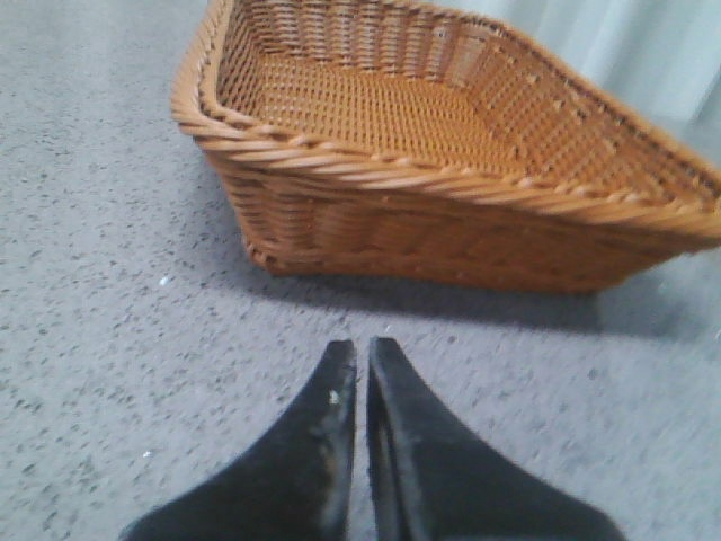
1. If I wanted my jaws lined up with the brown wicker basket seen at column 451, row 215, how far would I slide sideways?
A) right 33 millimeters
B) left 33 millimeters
A)
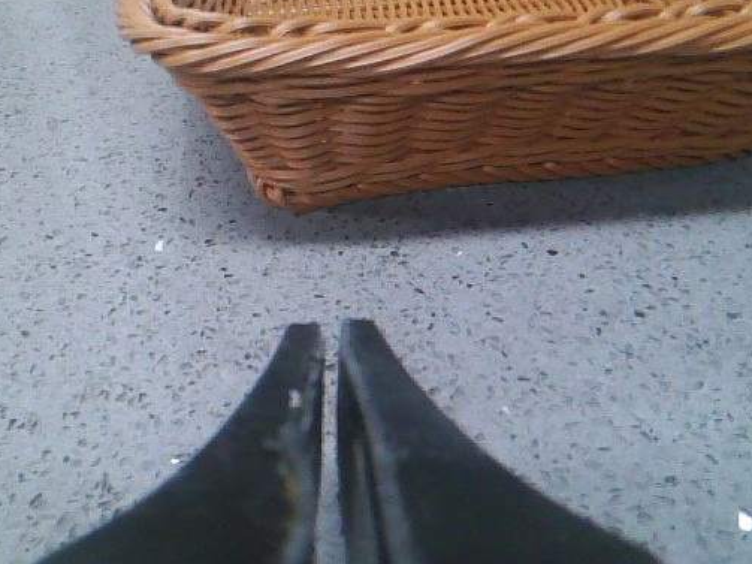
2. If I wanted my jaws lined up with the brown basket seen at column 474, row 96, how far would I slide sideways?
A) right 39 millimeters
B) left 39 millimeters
A)
